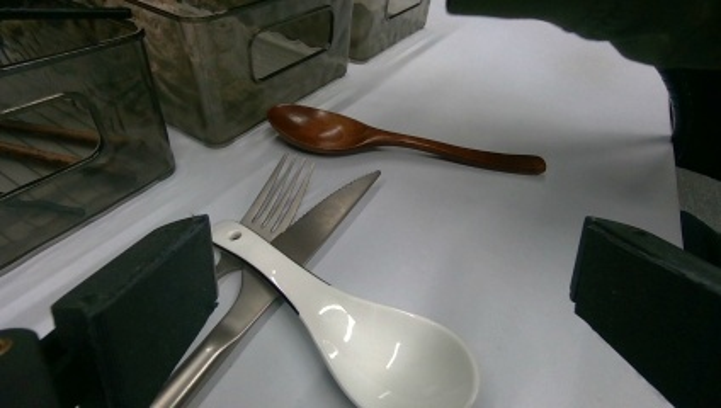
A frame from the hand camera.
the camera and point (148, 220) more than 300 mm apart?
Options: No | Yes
No
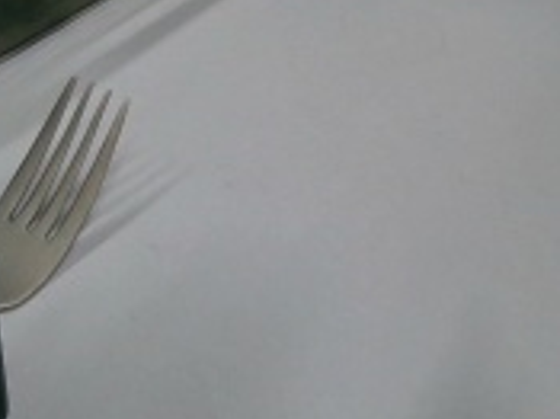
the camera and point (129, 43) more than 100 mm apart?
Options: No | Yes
Yes
